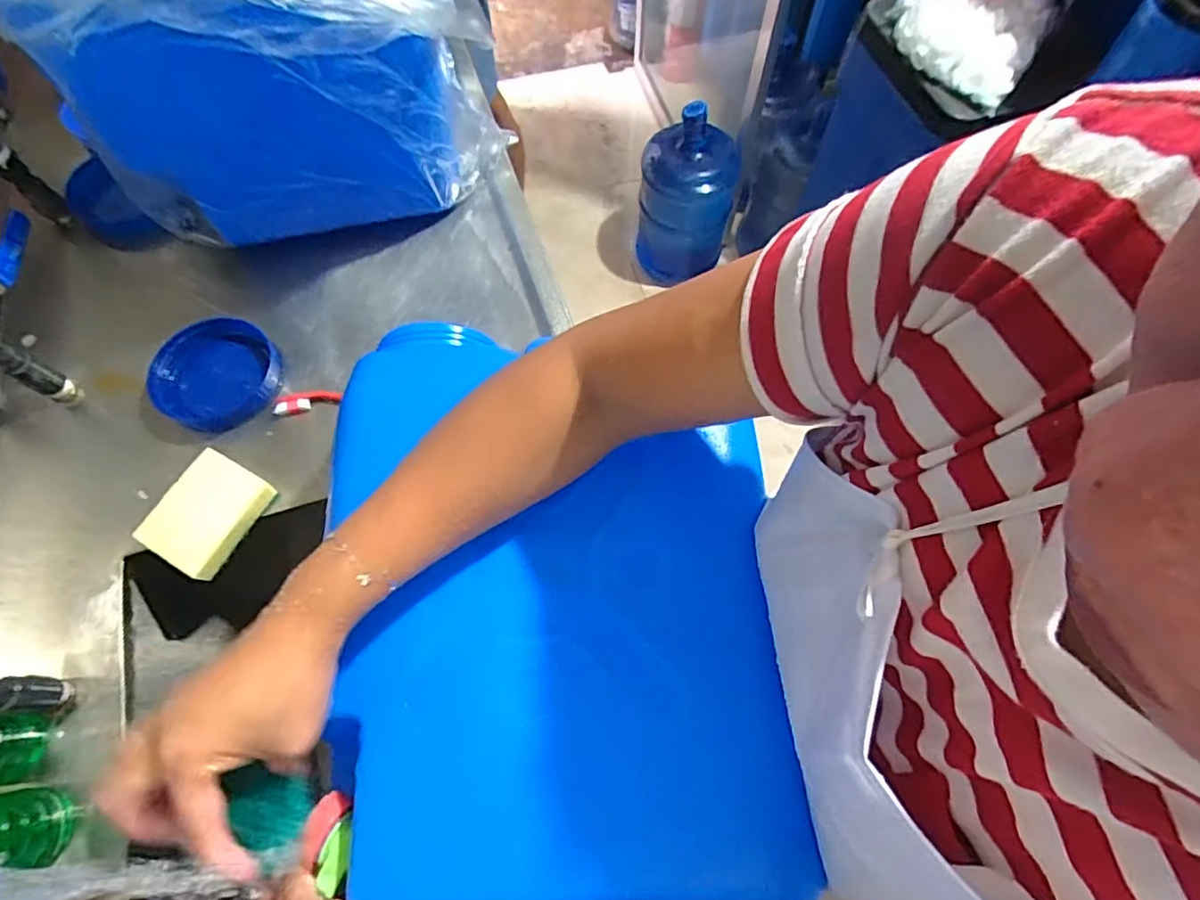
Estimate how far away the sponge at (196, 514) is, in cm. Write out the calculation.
Edges: (243, 466), (167, 563)
True size ≈ 11.6 cm
Size in the image = √((243 − 167)² + (563 − 466)²) = 123 px
Focal length ≈ 580 px
Depth = focal length × true size ÷ size in the image = 580 × 11.6 ÷ 123 = 54.7 cm
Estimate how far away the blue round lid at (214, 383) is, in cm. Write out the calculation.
Edges: (146, 376), (281, 375)
True size ≈ 14.4 cm
Size in the image = √((281 − 146)² + (376 − 375)²) = 135 px
Depth = focal length × true size ÷ size in the image = 580 × 14.4 ÷ 135 = 61.9 cm
